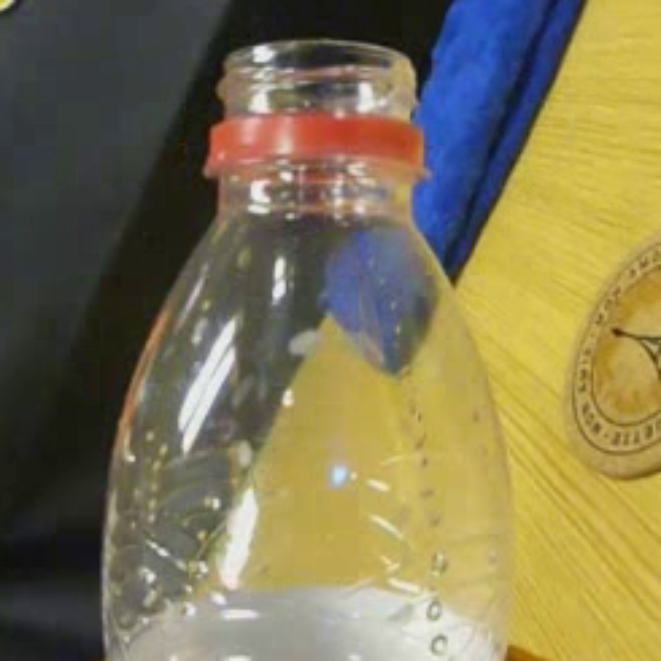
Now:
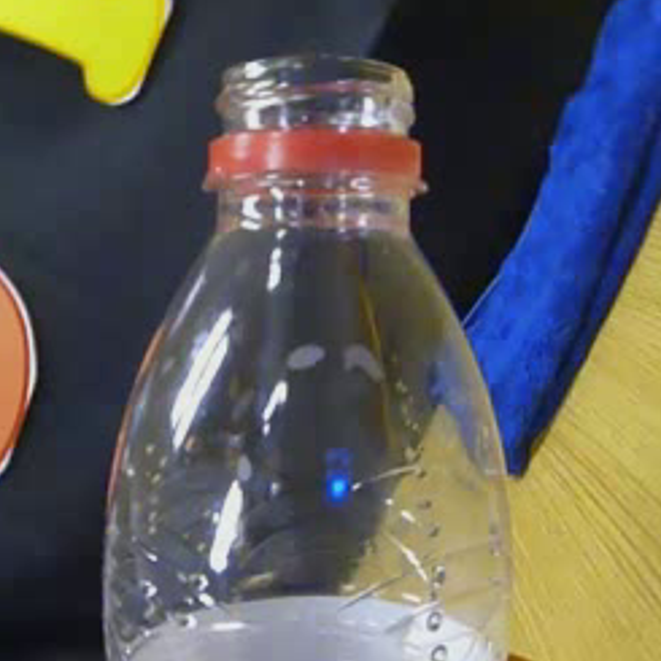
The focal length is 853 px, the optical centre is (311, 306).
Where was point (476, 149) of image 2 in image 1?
hidden
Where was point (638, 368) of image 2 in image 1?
[522, 265]
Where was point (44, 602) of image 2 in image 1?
out of view
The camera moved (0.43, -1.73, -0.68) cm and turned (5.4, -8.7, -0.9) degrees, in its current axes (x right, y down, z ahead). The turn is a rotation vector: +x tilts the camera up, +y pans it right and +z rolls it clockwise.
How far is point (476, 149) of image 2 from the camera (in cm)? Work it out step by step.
Same point in image 1: hidden, so can't triangulate
Estimated depth ≈ 59.9 cm
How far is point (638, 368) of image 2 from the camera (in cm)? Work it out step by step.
Same point in image 1: (522, 265)
Lens distortion: too large to triangulate
Estimated depth ≈ 39.3 cm
